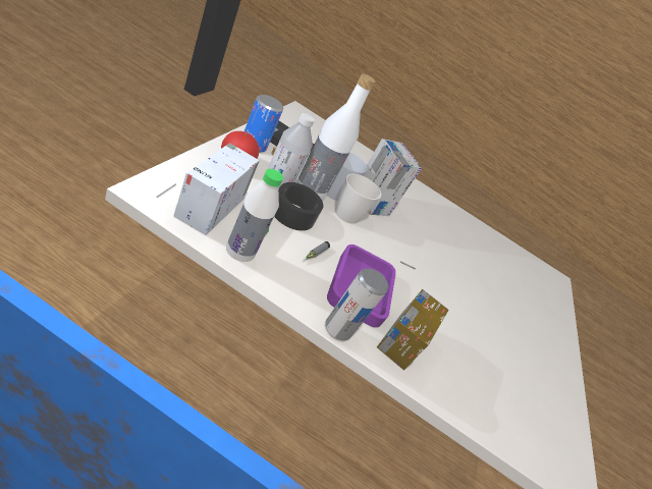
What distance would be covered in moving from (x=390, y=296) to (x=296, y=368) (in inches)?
41.29

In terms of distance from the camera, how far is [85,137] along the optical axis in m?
2.25

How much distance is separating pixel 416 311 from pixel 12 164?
194.5 centimetres

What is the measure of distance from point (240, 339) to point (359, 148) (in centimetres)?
91.0

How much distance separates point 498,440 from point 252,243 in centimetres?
53.5

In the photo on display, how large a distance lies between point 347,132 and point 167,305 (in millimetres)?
1173

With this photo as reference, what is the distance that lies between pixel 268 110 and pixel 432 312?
0.57 metres

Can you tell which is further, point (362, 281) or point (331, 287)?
point (331, 287)

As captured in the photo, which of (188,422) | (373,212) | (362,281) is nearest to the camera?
(188,422)

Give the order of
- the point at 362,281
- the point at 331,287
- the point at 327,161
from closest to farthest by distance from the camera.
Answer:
1. the point at 362,281
2. the point at 331,287
3. the point at 327,161

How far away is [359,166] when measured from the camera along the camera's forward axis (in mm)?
1099

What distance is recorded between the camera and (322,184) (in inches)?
38.59

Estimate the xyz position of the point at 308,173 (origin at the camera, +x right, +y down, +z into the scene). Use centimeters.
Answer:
(-3.9, -15.4, 97.4)

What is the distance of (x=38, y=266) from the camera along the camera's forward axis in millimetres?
1633

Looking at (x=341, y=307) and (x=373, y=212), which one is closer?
(x=341, y=307)

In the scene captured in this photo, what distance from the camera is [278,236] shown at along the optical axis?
891mm

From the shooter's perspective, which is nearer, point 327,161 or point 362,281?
point 362,281

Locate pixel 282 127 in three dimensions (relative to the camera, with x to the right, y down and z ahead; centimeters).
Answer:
(-11.5, -30.9, 118.5)

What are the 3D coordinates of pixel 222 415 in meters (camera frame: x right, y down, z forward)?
(-0.354, 0.584, 1.531)

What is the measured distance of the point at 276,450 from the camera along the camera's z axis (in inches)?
59.97

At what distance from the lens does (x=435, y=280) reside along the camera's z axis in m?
1.02

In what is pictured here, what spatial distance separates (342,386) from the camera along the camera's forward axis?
6.014 ft

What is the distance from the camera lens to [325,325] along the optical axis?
2.518ft
